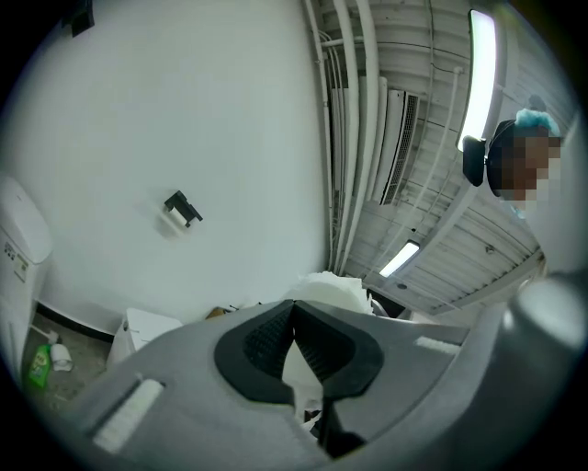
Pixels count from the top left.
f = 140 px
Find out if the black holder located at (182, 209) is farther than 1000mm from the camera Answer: No
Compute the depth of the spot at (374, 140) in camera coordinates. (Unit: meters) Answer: Approx. 1.193m
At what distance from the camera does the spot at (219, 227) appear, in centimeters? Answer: Approx. 94.6cm
